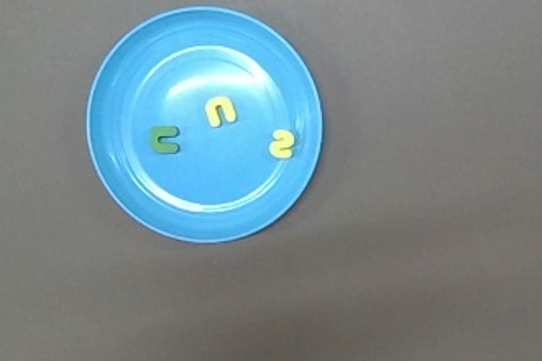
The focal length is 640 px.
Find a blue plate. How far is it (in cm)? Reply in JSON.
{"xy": [153, 192], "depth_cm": 55.3}
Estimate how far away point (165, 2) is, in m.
0.543
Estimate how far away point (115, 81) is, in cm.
53.8
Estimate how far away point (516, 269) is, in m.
0.577
